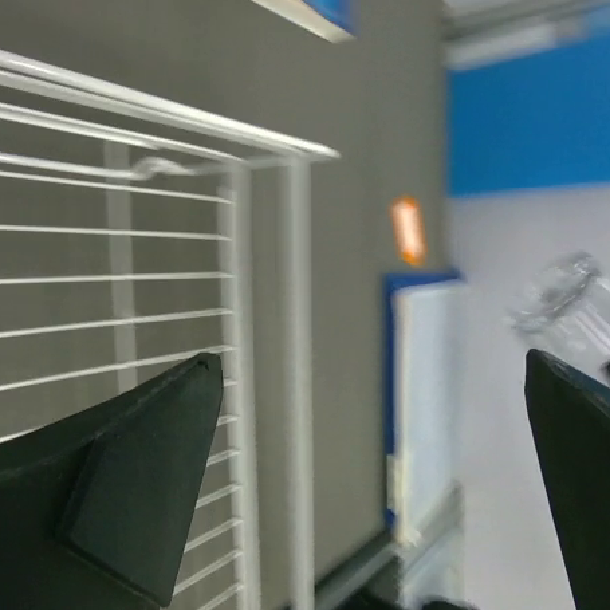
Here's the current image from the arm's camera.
Is the fingertip distance to the rack at 148,287 shorter than 100 millimetres?

Nope.

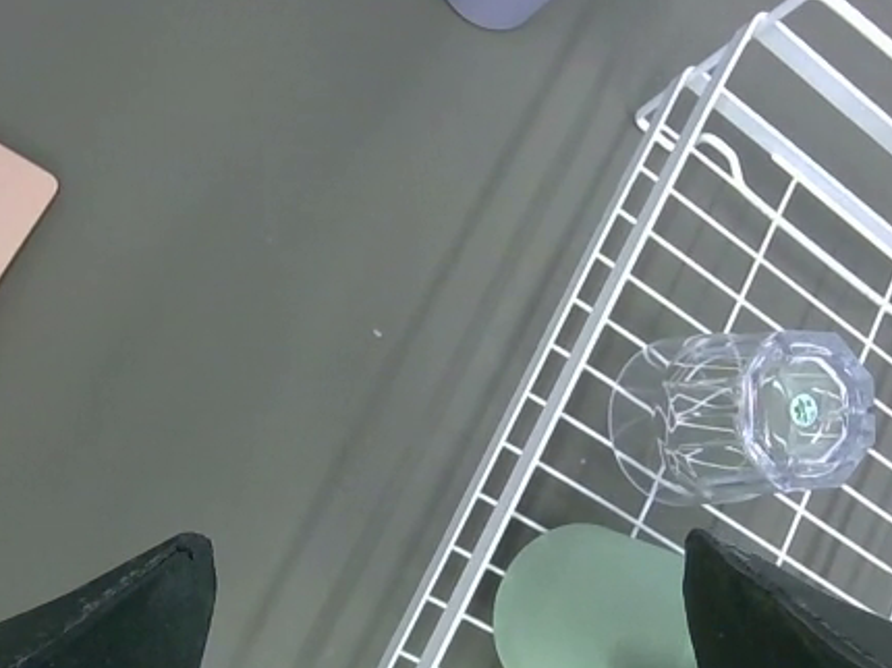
Is the fingertip distance to the dish rack at 735,229 shorter than 200 millimetres?

Nope.

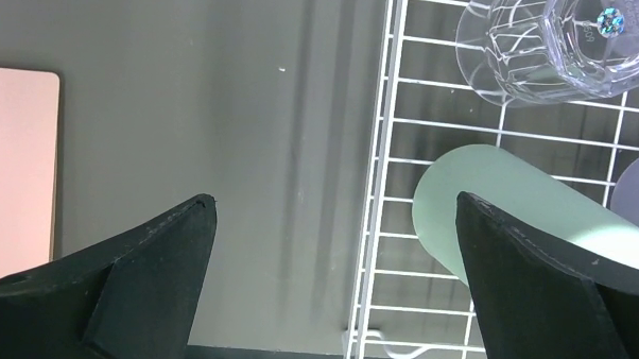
Is the fingertip distance to the pink board at 22,98 shorter than 180 millimetres?

Nope.

